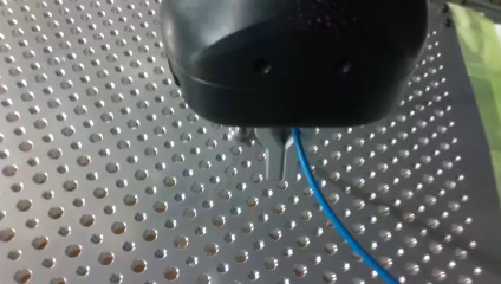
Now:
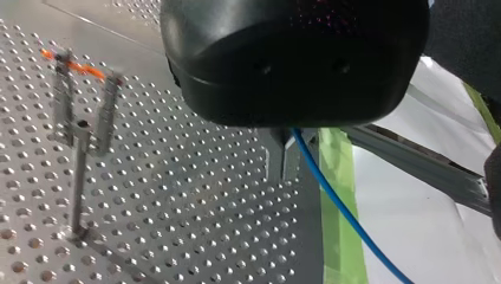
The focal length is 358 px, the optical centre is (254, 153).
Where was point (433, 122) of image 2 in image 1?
out of view
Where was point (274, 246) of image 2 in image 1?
[434, 136]
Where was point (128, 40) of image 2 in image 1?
out of view
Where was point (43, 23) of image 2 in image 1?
out of view
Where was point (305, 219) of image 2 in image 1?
[460, 107]
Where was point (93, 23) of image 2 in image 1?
out of view
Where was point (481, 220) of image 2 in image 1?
out of view
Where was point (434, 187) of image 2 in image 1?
out of view
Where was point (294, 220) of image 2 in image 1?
[449, 109]
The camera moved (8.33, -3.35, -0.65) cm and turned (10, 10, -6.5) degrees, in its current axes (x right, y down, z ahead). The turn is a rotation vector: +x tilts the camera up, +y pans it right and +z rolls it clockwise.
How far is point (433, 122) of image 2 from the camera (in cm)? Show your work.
Same point in image 1: out of view, so can't triangulate
Depth by eye ≈ 69.4 cm
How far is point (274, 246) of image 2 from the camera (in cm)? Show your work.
Same point in image 1: (434, 136)
Lens distortion: small
Corrected for the turn = (434, 136) rotated by (-10, -10, 6.5) degrees = (360, 214)
Shift in x = 360 - 274 = 86 px
Pixels from centre = 360 - 254 = 106 px
Depth = (focal length × move right - pixels from centre × move ahead) / shift = (358 × 8.33 - 106 × (-0.65)) / 86 = (2982.14 - (-68.9)) / 86 = 3051.04 / 86 = 35.5 cm
